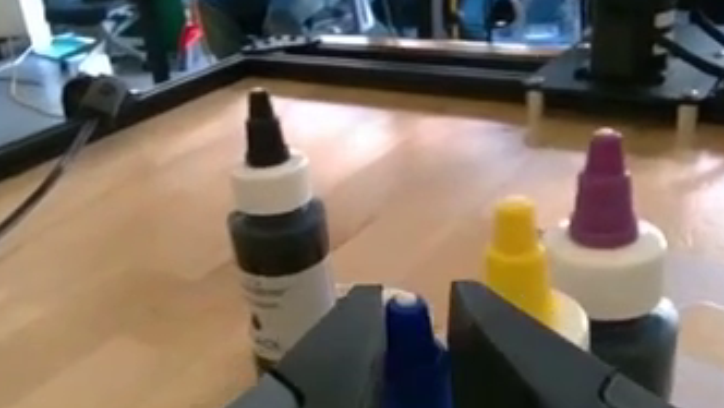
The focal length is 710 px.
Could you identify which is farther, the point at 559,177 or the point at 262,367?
the point at 559,177

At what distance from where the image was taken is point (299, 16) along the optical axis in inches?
114.83

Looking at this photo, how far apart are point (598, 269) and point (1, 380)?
25.7 cm

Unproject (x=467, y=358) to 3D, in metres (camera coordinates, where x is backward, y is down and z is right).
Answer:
(-0.093, 0.020, 0.014)

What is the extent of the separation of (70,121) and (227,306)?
0.324 meters

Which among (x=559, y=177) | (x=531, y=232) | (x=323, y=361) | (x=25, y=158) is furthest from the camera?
(x=25, y=158)

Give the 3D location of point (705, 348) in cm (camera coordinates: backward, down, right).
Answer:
(-28.5, 5.7, 13.6)

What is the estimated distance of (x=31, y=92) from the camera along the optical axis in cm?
403.5

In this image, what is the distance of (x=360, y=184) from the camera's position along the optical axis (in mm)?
454

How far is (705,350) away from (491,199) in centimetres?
16.0

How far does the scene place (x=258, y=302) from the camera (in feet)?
0.832

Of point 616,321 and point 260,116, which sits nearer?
point 616,321

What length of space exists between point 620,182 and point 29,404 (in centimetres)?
24.3

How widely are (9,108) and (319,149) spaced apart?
12.535ft

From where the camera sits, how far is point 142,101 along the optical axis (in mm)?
613

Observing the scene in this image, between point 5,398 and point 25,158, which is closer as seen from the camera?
point 5,398

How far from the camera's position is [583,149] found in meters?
0.475

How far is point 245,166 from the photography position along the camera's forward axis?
0.246 metres

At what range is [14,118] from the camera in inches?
142.24

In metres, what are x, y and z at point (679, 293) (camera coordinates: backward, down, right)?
(-0.320, 0.040, 0.141)

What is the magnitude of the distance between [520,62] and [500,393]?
0.572m

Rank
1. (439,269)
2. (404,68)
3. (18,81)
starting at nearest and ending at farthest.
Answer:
(439,269) < (404,68) < (18,81)

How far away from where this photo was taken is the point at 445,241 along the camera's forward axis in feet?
1.236
